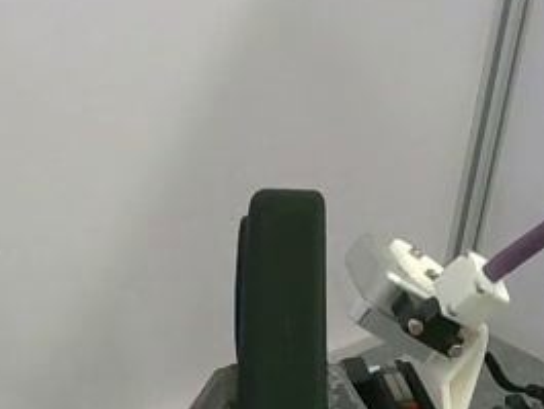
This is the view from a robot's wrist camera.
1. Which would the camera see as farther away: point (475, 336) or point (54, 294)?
point (54, 294)
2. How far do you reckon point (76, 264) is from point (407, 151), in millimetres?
~402 mm
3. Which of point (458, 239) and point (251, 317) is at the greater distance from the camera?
point (458, 239)
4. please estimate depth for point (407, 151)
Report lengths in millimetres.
~886 mm
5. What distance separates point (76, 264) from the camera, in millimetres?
~644 mm
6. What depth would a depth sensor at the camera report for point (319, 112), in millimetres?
~772 mm
